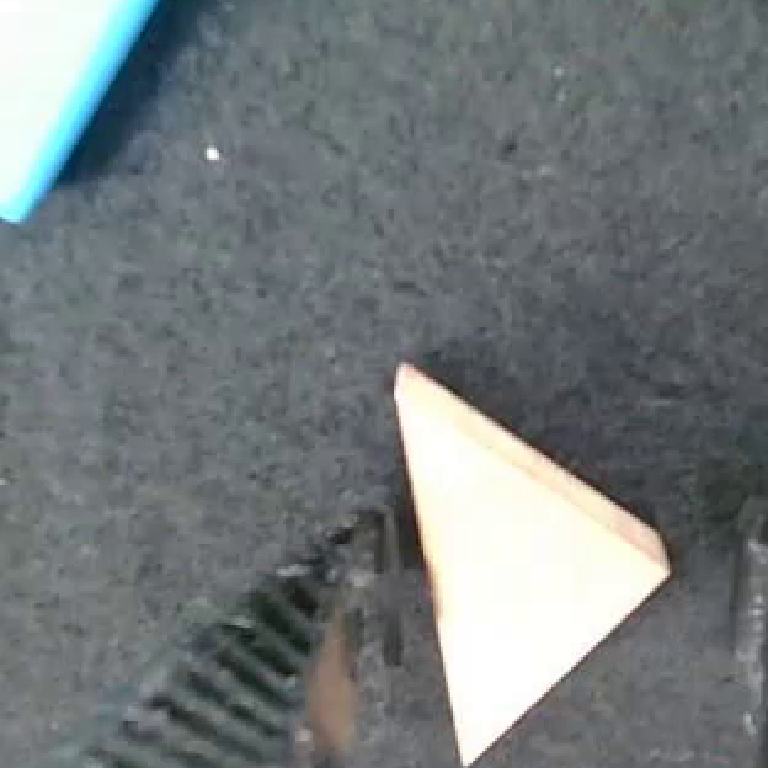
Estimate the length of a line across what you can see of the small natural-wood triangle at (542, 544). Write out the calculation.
Physical size ≈ 2.5 cm
Edge pixels: (425, 566), (648, 525)
Size in pixels = √((648 − 425)² + (566 − 525)²) = 227 px
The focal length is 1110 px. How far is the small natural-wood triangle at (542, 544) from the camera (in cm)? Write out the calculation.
Distance = focal length × physical size / size in pixels = 1110 × 2.5 / 227 = 12.2 cm
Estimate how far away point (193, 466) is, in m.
0.120
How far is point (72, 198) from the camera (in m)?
0.108
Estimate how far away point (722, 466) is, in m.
0.121
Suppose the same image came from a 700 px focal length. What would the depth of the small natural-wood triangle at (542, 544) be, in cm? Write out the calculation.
Distance = focal length × physical size / size in pixels = 700 × 2.5 / 227 = 7.7 cm
